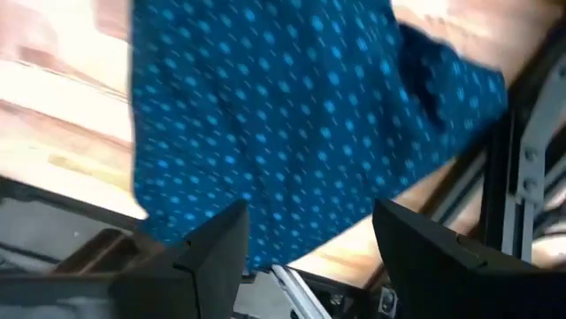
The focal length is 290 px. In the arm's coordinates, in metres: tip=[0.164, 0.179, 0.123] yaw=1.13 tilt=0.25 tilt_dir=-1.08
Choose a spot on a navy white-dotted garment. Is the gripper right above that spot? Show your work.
Navy white-dotted garment: pixel (305, 105)
Where the gripper would land: (325, 125)
Error right in the picture ≈ -0.013 m
Error up in the picture ≈ 0.011 m
Picture right, in the arm's axes = (cos(yaw), sin(yaw)) = (cos(1.13), sin(1.13)) = (0.427, 0.904)
Picture up, in the arm's axes = (-sin(yaw), cos(yaw)) = (-0.904, 0.427)
Move = error right · picture right + error up · picture up = -0.013 · (0.427, 0.904) + 0.011 · (-0.904, 0.427) = (-0.015, -0.007) m
Target = tip + move = (0.164, 0.179) + (-0.015, -0.007) = (0.149, 0.172) m
Distance to move = √((-0.015)² + (-0.007)²) = 0.017 m
Lined up (within 0.02 m)? 0.017 < 0.02, so yes
